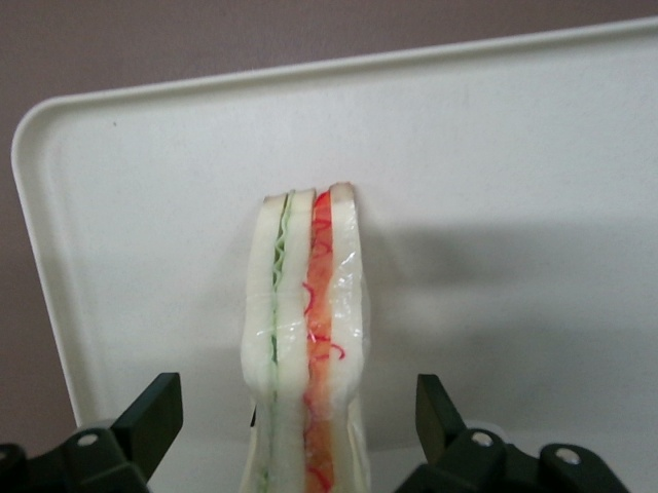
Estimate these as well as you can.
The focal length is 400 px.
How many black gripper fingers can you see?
I can see two black gripper fingers.
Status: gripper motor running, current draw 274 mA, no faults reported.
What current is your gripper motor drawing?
My gripper motor is drawing 274 mA.
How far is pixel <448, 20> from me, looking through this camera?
18.6 cm
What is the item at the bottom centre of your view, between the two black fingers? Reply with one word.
Sandwich
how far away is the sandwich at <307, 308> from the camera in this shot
15.9 cm
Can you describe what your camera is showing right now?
A layered sandwich in clear wrapping sits on an off-white tray on a brownish surface, with my two black gripper fingers at the bottom corners of the view.
